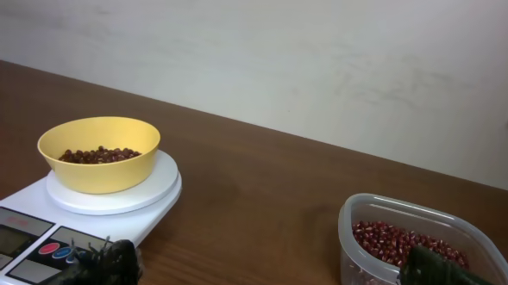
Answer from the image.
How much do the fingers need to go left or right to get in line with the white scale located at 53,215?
Maybe 228 millimetres left.
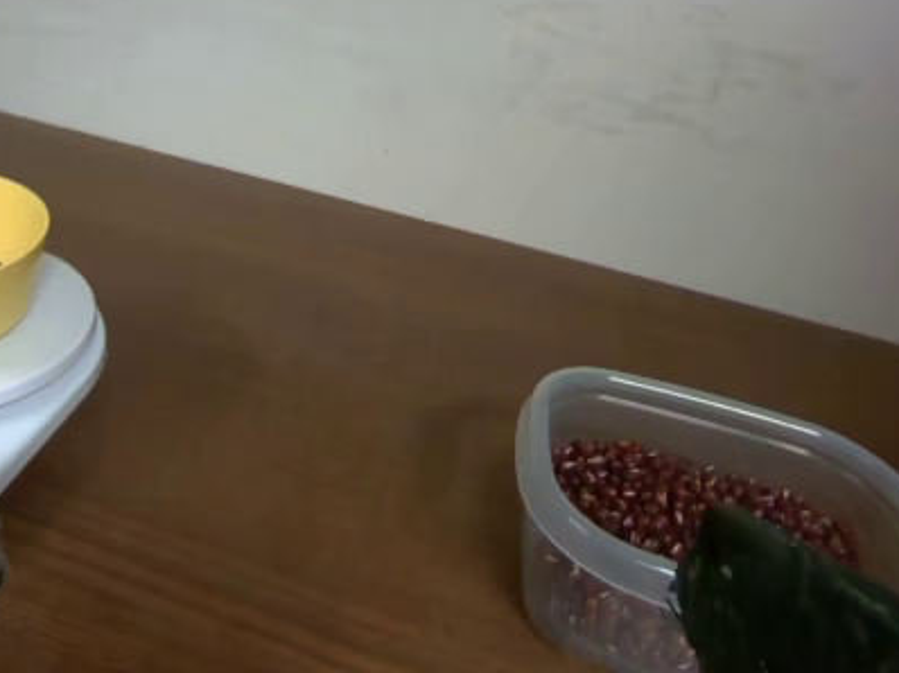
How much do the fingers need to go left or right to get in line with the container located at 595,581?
Maybe 84 millimetres right.
